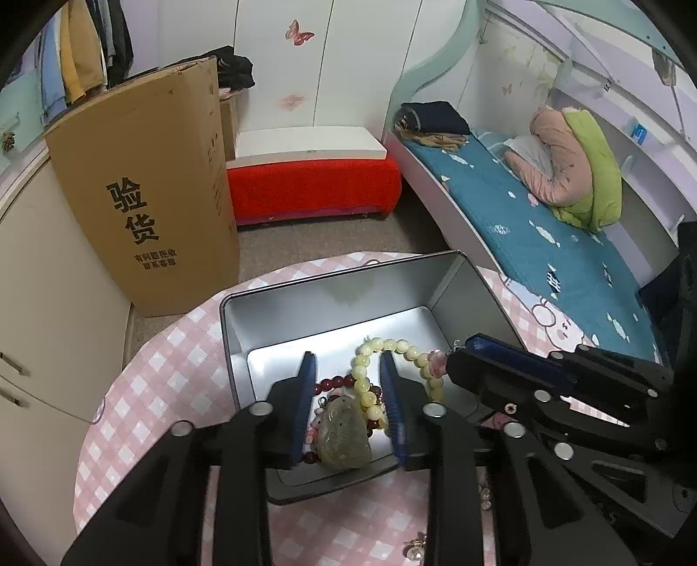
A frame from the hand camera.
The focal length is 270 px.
Please identify which of the red bench seen at (314, 187) and the silver metal tin seen at (331, 301) is nearest the camera. Answer in a sentence.
In the comparison between the red bench seen at (314, 187) and the silver metal tin seen at (331, 301), the closer to the camera is the silver metal tin.
Which of these two is further from the camera: the large cardboard box seen at (148, 192), the bed seen at (545, 218)? Answer in a sentence.
Of the large cardboard box seen at (148, 192) and the bed seen at (545, 218), the camera is farther from the bed.
Which is closest to the camera between the surface at (476, 443) and the greenish carved pendant seen at (344, 431)? Answer in a sentence.
Of the surface at (476, 443) and the greenish carved pendant seen at (344, 431), the shallower in depth is the surface at (476, 443).
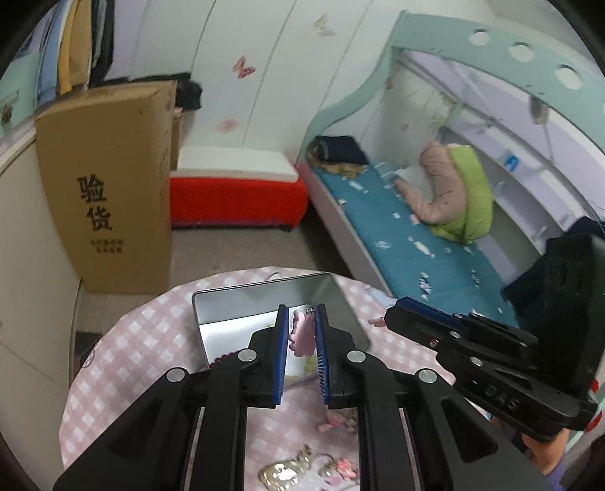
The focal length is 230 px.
Please identify which of the pink charm seen at (301, 336) and the surface at (305, 129) is nearest the camera. Answer in a sentence.
In the comparison between the pink charm seen at (301, 336) and the surface at (305, 129), the closer to the camera is the pink charm seen at (301, 336).
Which of these two is further from the camera: the surface at (318, 103), the surface at (253, 277)? Answer in a sentence.
Of the surface at (318, 103) and the surface at (253, 277), the camera is farther from the surface at (318, 103).
Which is closest to the camera between the surface at (106, 202) and the surface at (337, 95)? Answer in a sentence.
Of the surface at (106, 202) and the surface at (337, 95), the shallower in depth is the surface at (106, 202).
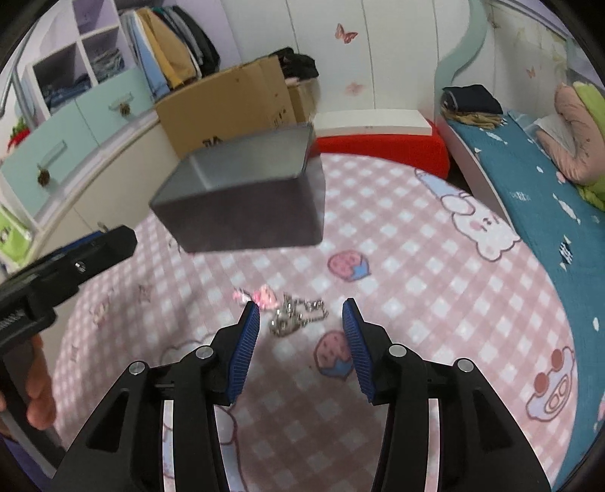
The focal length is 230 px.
Please identify which of the tin seen at (245, 212) and the red bench seen at (381, 144) is nearest the camera. Answer in a sentence.
In the comparison between the tin seen at (245, 212) and the red bench seen at (381, 144), the closer to the camera is the tin.
Which of these two is further from the camera: the pink charm seen at (262, 295), the surface at (463, 324)? Answer in a sentence.
Of the pink charm seen at (262, 295) and the surface at (463, 324), the camera is farther from the pink charm seen at (262, 295).
Which is closest to the camera between the surface at (439, 184) and the surface at (459, 223)? Answer in a sentence.
Of the surface at (439, 184) and the surface at (459, 223), the shallower in depth is the surface at (459, 223).
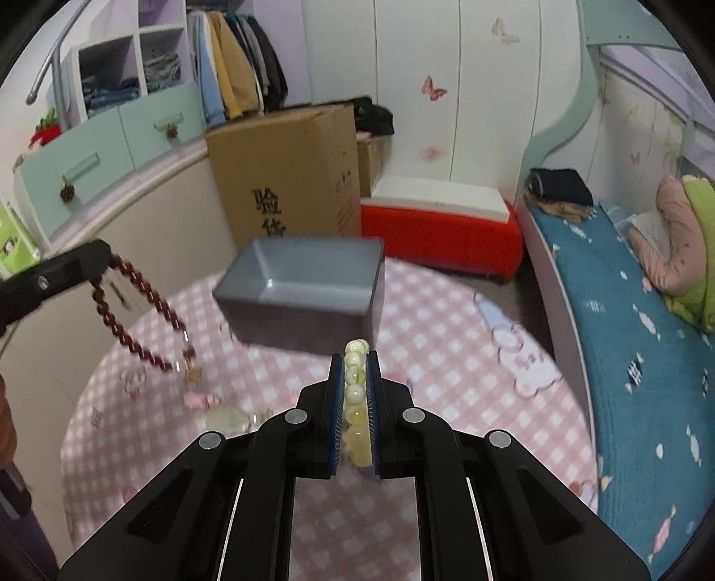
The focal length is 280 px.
Please identify which of the pink charm seen at (196, 399) and the surface at (451, 259) is nearest the camera. Answer in a sentence.
In the comparison between the pink charm seen at (196, 399) and the surface at (451, 259), the closer to the camera is the pink charm seen at (196, 399).
Which of these two is further from the camera: the surface at (398, 119), the pale green stone seen at (228, 418)? Answer in a sentence.
Of the surface at (398, 119) and the pale green stone seen at (228, 418), the camera is farther from the surface at (398, 119).
Which is closest to the camera between the round table seen at (447, 357) and the surface at (307, 247)? Answer in a sentence.
Of the round table seen at (447, 357) and the surface at (307, 247), the shallower in depth is the round table seen at (447, 357).
